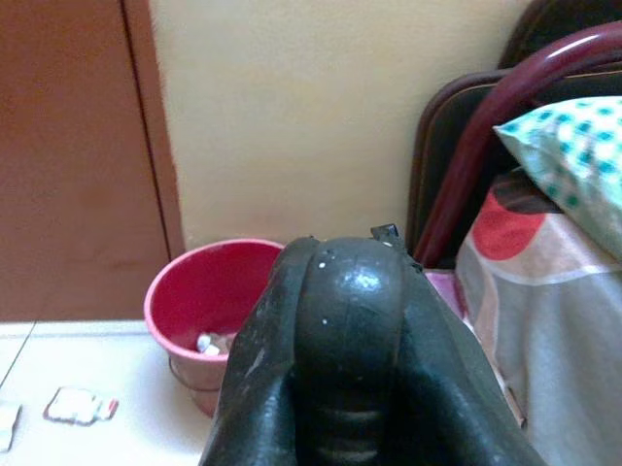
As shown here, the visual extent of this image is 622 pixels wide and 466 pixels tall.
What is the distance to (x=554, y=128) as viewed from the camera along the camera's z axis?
480 mm

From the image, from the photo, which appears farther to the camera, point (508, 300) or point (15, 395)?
point (15, 395)

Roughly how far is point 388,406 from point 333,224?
729 millimetres

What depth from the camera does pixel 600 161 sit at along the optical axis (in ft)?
1.389

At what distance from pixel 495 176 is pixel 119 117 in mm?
592

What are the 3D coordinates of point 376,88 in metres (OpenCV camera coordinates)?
(0.102, -0.220, 0.624)

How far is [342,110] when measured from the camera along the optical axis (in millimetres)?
641

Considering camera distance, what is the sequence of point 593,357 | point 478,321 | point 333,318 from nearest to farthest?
point 333,318
point 593,357
point 478,321

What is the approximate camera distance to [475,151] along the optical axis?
563mm

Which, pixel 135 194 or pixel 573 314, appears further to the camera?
pixel 135 194

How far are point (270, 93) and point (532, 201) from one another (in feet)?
1.336

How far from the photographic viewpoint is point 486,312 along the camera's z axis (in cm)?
55.4

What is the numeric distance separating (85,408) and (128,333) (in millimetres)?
173

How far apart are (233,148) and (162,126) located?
118mm

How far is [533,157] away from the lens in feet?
1.641

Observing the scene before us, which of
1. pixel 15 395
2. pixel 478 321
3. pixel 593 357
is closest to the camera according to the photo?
pixel 593 357

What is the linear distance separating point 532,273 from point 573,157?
0.144 meters

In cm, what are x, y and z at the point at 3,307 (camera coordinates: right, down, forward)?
(-68.1, 17.6, 86.2)

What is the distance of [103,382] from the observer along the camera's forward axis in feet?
2.705

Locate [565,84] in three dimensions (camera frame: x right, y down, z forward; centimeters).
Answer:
(33.4, -18.9, 51.9)

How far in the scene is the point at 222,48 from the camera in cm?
57.4

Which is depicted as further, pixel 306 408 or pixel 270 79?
pixel 270 79

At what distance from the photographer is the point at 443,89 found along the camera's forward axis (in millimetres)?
599
